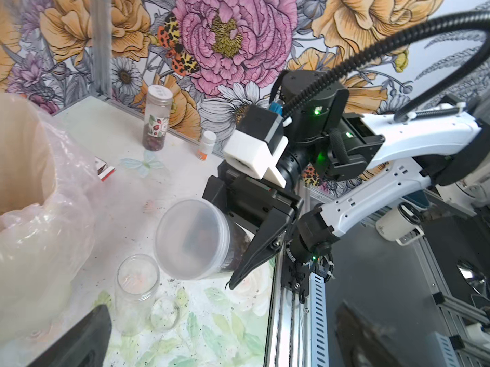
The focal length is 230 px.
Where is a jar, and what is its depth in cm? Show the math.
Location: (159, 96)
Edge pixels: (150, 150), (161, 86)
Size in the image = √((161 - 150)² + (150 - 86)²) = 65 px
Physical size ≈ 17.5 cm
Depth = focal length · physical size / size in the image = 230 · 17.5 / 65 = 61.9 cm
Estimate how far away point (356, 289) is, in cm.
61.5
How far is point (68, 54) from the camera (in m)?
0.656
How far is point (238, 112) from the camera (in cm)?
76.1
